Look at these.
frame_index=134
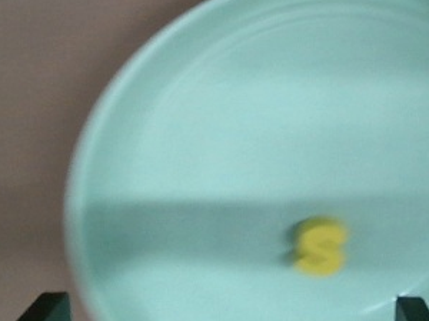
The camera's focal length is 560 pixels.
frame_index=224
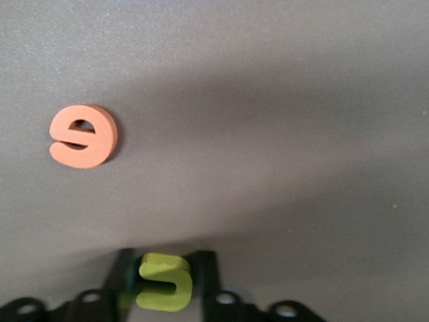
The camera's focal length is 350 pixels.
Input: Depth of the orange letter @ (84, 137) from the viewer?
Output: around 134 mm
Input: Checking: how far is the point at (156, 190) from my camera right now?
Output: around 150 mm
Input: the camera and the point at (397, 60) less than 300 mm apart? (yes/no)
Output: yes
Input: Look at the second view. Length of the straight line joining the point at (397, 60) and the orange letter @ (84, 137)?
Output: around 128 mm
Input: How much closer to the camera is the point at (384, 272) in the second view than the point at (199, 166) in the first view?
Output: 53 mm
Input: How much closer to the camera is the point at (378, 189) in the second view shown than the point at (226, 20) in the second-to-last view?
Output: 28 mm
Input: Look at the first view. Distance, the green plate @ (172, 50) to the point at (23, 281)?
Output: around 131 mm
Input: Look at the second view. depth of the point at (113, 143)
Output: around 138 mm
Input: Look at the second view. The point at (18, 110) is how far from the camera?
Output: around 138 mm
